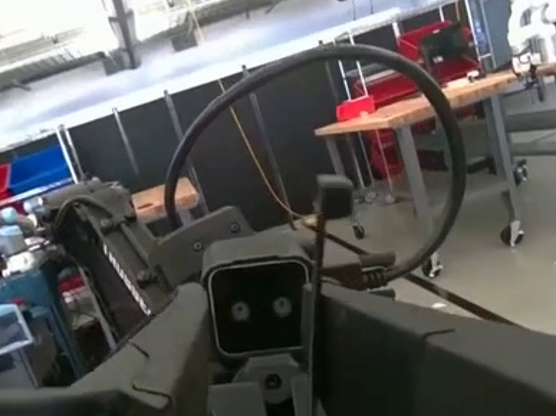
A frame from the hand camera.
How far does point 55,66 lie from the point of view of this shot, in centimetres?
452.8 cm

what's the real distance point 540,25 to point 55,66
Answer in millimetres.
4144 mm

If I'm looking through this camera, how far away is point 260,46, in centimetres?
492.2 cm

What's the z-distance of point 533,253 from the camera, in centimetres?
307.7 cm

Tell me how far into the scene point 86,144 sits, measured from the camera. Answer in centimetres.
444.8 cm

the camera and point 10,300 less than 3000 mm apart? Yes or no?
yes

